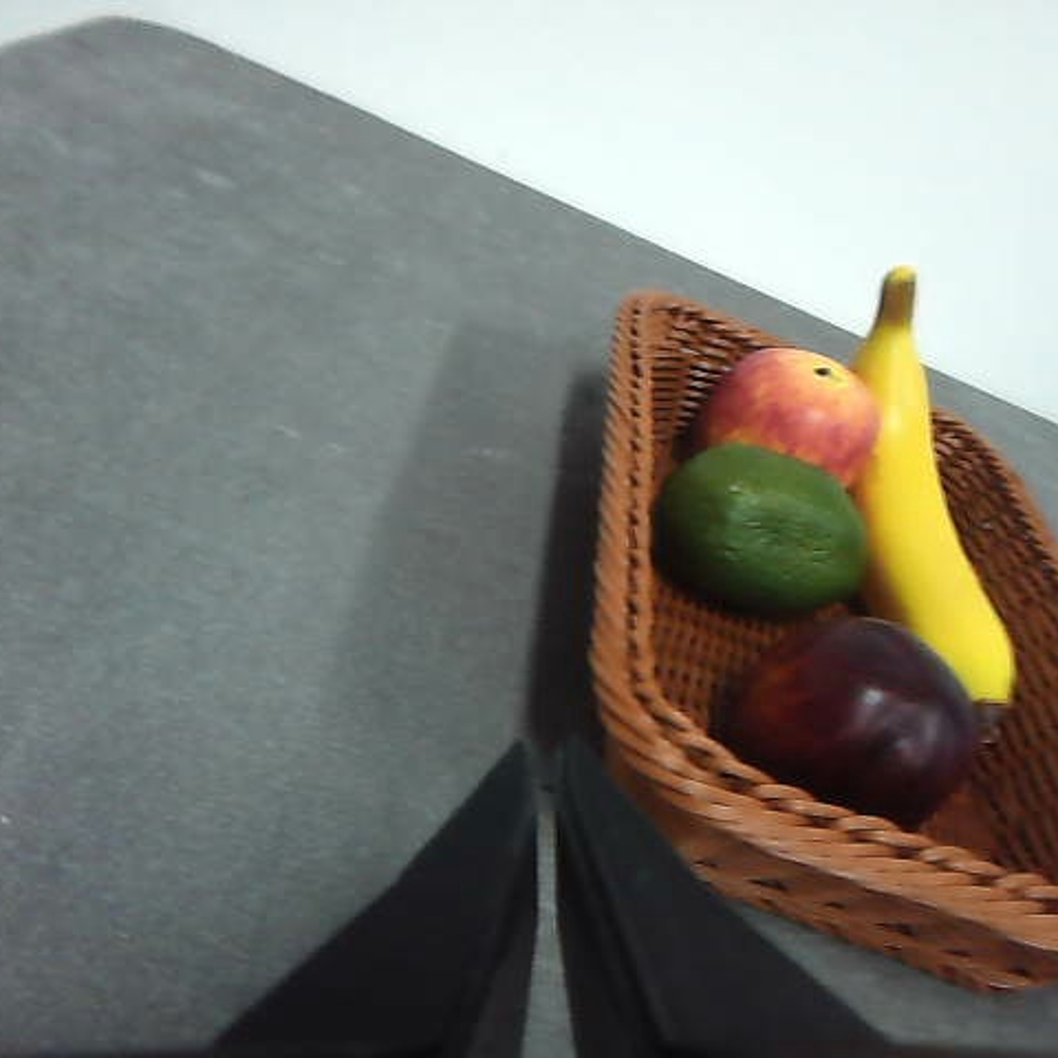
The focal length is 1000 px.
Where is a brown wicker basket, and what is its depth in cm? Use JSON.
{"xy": [818, 847], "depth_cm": 22.0}
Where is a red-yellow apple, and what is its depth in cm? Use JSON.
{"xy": [790, 406], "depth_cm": 38.3}
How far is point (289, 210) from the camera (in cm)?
50.2
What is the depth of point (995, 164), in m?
0.671
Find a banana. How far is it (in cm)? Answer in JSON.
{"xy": [922, 532], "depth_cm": 38.8}
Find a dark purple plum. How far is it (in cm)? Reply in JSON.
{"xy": [856, 715], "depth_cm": 26.2}
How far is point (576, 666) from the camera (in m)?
0.323
